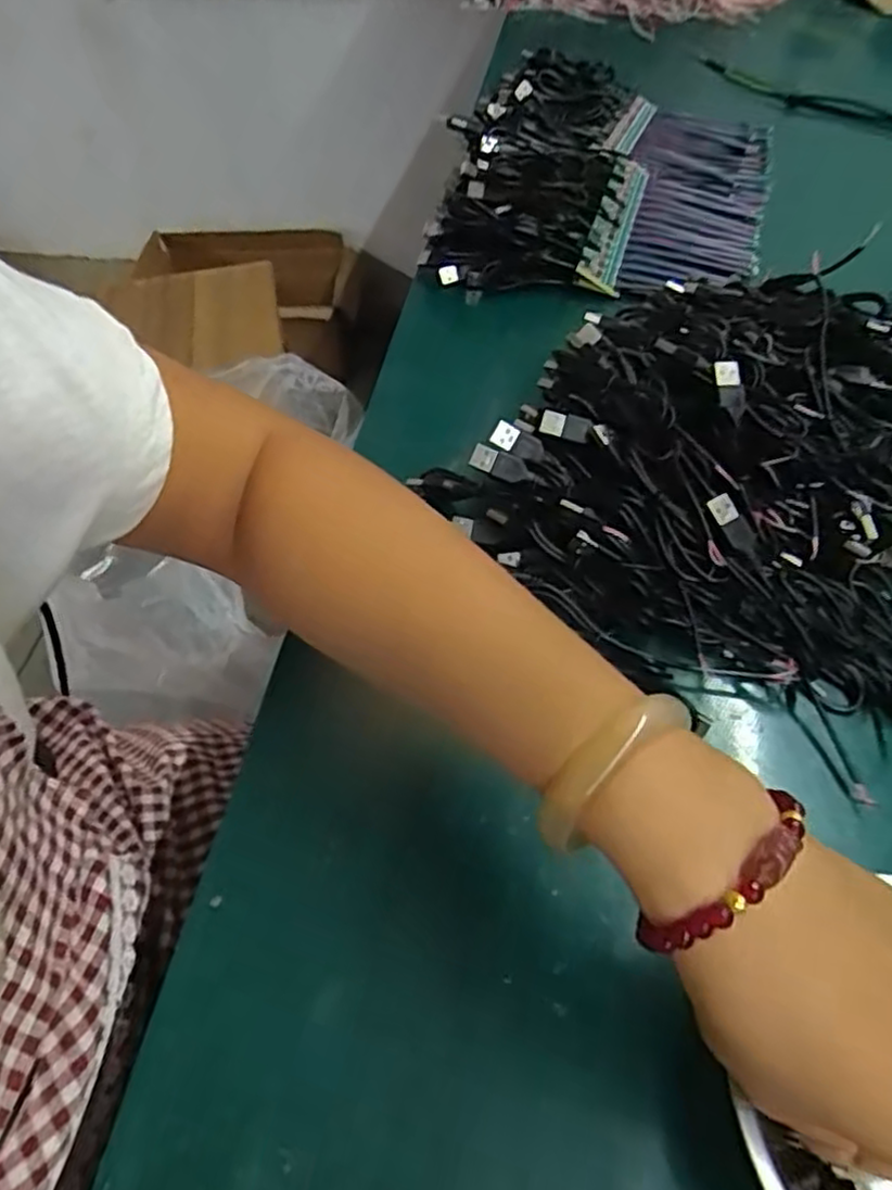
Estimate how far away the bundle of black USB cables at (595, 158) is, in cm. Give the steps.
Edge pixels: (444, 192), (768, 190)
Real size ≈ 27.7 cm
Size in pixels = √((768 - 444)² + (192 - 190)²) = 324 px
Focal length ≈ 750 px
Distance = focal length × real size / size in pixels = 750 × 27.7 / 324 = 64.1 cm
